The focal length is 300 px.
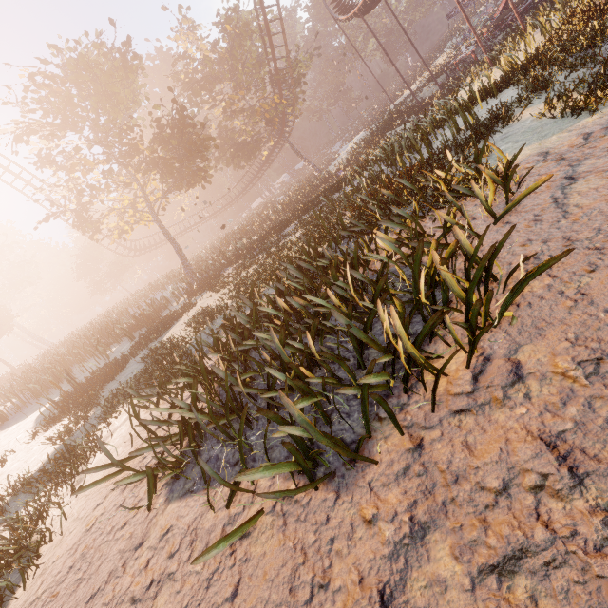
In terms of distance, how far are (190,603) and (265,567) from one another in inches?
27.5

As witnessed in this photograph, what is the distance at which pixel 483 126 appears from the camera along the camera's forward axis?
8.24 meters

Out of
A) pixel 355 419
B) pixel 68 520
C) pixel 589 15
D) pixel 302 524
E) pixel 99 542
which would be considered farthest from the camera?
pixel 589 15

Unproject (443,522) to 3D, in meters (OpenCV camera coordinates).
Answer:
(0.77, 1.21, 1.69)

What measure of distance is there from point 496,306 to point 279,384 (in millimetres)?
2691

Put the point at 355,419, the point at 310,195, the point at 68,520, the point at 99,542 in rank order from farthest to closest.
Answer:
the point at 310,195 > the point at 68,520 > the point at 99,542 > the point at 355,419

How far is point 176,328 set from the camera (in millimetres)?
12953

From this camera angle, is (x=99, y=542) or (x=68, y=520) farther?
(x=68, y=520)

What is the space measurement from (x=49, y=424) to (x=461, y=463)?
13646 mm

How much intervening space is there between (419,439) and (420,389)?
459 millimetres

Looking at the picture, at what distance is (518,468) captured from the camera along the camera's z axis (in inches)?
65.8

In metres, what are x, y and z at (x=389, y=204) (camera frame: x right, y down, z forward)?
(2.16, -2.52, 7.71)

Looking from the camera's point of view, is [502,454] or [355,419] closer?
[502,454]

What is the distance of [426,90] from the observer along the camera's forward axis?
31.7 m

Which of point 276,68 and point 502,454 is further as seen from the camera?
point 276,68

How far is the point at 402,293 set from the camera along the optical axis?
3.88 metres

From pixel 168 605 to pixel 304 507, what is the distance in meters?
1.31

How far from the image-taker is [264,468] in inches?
83.3

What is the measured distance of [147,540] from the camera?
313 centimetres

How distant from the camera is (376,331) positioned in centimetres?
368

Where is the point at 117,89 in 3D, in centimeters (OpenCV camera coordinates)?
(-1097, -1259, 1786)

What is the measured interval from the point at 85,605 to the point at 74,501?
272 centimetres

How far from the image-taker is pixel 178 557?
2689mm
